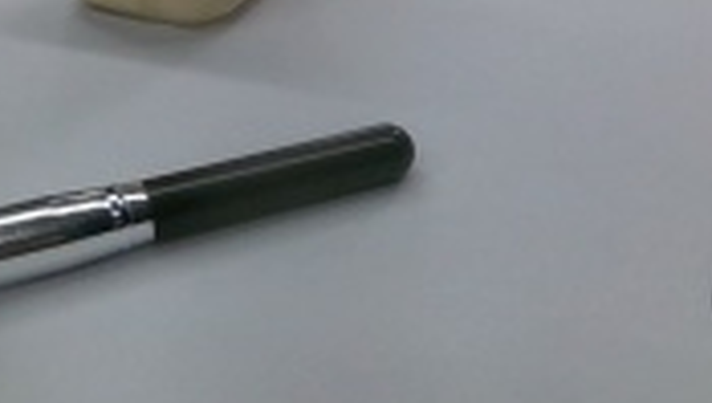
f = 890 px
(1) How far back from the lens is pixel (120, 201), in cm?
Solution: 23 cm
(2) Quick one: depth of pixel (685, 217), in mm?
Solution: 254 mm
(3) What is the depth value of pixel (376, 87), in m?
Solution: 0.30 m
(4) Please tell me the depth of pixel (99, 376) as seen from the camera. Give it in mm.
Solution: 209 mm
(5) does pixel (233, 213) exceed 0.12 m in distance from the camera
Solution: Yes
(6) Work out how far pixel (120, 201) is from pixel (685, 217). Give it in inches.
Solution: 6 in
